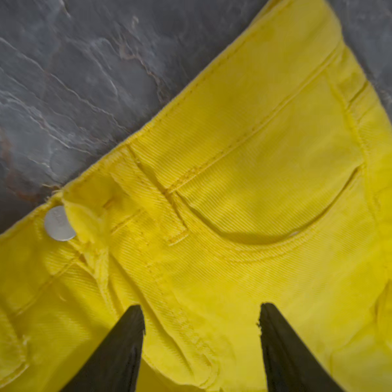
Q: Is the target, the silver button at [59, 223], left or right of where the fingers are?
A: left
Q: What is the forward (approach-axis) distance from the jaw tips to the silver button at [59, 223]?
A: 28 mm
